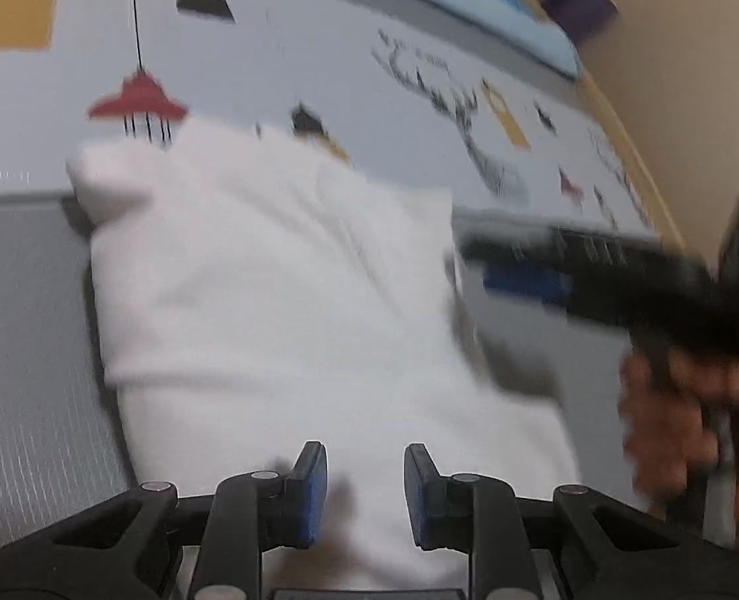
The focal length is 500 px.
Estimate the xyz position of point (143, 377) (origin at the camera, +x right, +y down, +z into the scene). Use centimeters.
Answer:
(-9.4, 3.1, 19.0)

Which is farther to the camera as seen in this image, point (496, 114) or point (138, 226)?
point (496, 114)

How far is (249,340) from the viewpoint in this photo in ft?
0.731

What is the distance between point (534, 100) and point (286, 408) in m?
0.770

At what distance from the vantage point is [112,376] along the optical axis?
187 millimetres

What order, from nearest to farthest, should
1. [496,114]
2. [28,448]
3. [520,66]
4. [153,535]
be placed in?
[153,535], [28,448], [496,114], [520,66]

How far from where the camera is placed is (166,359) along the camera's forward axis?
0.647ft

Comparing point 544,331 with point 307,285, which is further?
point 544,331

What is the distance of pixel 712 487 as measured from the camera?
20.2 centimetres

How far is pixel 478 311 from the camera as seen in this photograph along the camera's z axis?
39.2 centimetres

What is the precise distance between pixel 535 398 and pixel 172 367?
0.296 meters

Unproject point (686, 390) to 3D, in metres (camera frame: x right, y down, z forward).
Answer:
(0.157, 0.042, 0.208)

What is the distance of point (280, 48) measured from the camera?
0.395 metres

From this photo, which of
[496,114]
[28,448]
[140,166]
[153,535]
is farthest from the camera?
[496,114]

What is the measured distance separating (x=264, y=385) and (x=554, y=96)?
927 millimetres

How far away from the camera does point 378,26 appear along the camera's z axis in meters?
0.537

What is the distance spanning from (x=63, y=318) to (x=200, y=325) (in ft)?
0.219

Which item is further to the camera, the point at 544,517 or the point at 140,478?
the point at 140,478

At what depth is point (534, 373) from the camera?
0.404m

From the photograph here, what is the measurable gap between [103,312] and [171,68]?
0.665 ft

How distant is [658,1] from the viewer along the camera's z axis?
3.849 ft

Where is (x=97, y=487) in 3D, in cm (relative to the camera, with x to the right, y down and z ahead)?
(-11.5, 7.7, 17.6)

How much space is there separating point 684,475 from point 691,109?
141.0 cm
